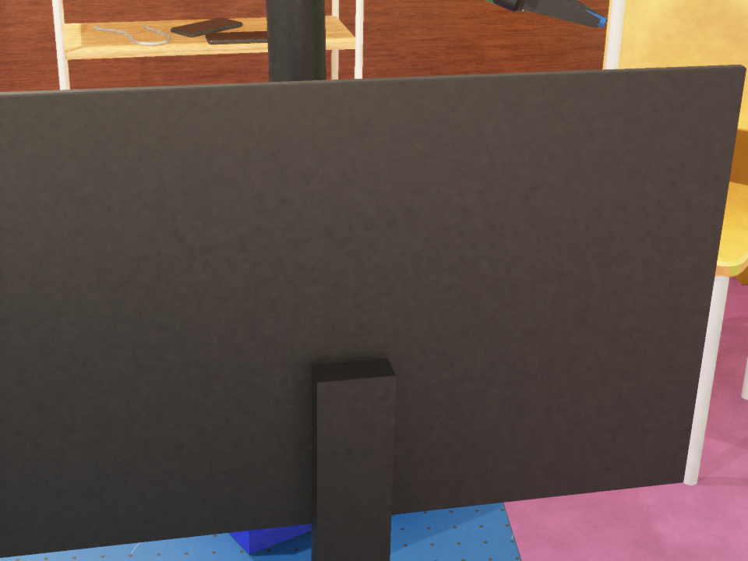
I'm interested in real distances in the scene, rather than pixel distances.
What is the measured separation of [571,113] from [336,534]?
344mm

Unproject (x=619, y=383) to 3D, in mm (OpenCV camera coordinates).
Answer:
(185, 77, 919)

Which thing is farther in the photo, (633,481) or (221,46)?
(221,46)

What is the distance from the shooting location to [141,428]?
2.783 ft

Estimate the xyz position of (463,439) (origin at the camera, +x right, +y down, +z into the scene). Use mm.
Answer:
(67, 118, 910)

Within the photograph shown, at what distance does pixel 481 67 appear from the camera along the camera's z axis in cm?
400.4

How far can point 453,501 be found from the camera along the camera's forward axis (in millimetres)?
932

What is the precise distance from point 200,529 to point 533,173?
352mm

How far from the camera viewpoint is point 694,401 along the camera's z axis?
3.086 feet

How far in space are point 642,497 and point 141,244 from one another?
5.468 feet

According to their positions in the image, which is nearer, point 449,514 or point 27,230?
point 27,230

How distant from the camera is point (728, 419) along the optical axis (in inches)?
99.49

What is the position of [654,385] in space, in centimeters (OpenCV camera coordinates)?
(21.3, 7.9, 92.6)

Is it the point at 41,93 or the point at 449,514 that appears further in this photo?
the point at 449,514

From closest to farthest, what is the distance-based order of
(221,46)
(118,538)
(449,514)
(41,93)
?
(41,93), (118,538), (449,514), (221,46)

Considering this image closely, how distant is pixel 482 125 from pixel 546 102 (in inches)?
1.78

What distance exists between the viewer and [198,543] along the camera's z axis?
1.122 m

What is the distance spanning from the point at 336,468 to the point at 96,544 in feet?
0.601

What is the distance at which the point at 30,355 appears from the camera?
2.651 feet

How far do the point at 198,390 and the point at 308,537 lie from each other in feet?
1.102

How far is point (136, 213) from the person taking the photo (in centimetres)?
78.3

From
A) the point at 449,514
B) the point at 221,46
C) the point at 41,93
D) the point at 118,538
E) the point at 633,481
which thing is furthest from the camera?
the point at 221,46

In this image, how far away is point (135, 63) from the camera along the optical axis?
3.742 metres
